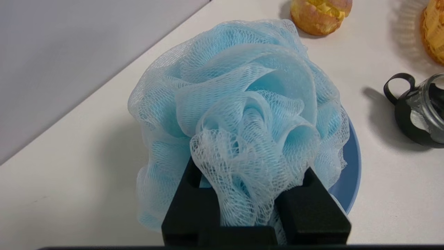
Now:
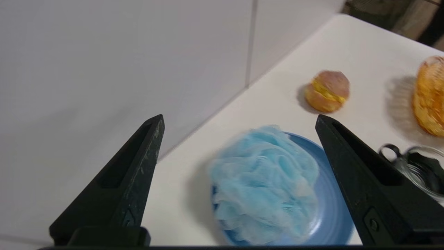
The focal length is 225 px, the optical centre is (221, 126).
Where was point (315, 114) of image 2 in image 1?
[304, 38]
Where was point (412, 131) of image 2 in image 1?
[419, 60]
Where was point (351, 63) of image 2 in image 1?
out of view
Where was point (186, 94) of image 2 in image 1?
out of view
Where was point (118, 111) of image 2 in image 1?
out of view
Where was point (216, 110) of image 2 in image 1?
[167, 31]
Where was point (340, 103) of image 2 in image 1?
[339, 21]
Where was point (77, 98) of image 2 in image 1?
out of view
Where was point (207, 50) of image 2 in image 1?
out of view
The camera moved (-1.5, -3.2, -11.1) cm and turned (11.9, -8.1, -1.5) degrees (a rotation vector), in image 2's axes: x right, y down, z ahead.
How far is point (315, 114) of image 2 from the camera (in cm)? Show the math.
Match in image 1: (304, 38)
Lens distortion: small
With the camera's turn undone = (304, 38) rotated by (-11.9, 8.1, 1.5) degrees = (338, 87)
Parallax in y = 87 - 114 = -27 px
Pixels from centre = 87 - 126 = -39 px
Depth = (focal length · move down - pixels from centre · move ahead) / parallax = (225 · (-3.2) - (-39) · (-11.1)) / (-27) = (-720 - 432.9) / (-27) = -1152.9 / (-27) = 42.7 cm
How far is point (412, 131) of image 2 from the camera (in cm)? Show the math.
Match in image 1: (419, 60)
Lens distortion: small
With the camera's turn undone = (419, 60) rotated by (-11.9, 8.1, 1.5) degrees = (475, 109)
Parallax in x = 475 - 412 = 63 px
Pixels from centre = 475 - 221 = 254 px
Depth = (focal length · move right - pixels from centre · move ahead) / parallax = (225 · (-1.5) - 254 · (-11.1)) / 63 = (-337.5 - (-2819.4)) / 63 = 2481.9 / 63 = 39.4 cm
